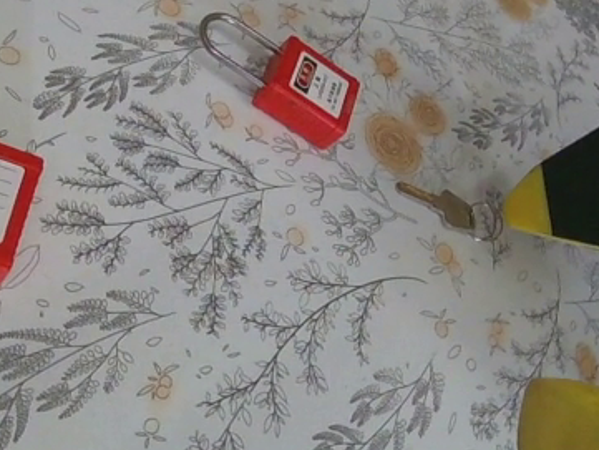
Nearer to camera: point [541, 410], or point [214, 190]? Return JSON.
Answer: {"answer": "point [541, 410]"}
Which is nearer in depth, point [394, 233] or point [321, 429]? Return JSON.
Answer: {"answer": "point [321, 429]"}
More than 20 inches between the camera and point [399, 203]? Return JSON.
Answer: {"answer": false}
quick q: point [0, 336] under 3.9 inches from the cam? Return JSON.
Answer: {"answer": false}
